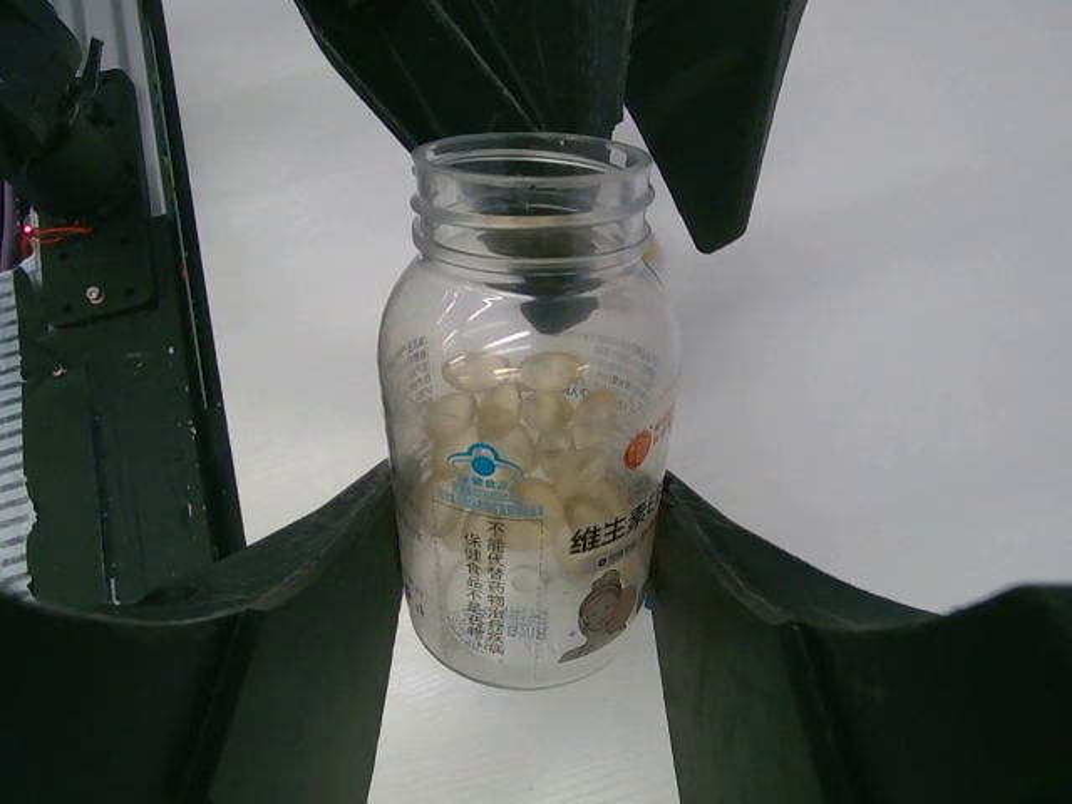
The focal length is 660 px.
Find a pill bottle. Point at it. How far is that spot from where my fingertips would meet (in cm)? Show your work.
Where the fingertips would meet: at (526, 480), depth ≈ 14.9 cm
Pill bottle: at (530, 360), depth ≈ 9.3 cm
Ahead = object depth − fingertip depth = 9.3 − 14.9 = -5.6 cm
Right of the fingertips ≈ 0.2 cm
Down from the fingertips ≈ -2.4 cm
Straight-line distance = √(ahead² + right² + down²) = √((-5.6)² + 0.2² + (-2.4)²) = 6.1 cm
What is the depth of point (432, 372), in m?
0.096
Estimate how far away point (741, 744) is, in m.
0.074
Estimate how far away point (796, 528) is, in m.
0.371
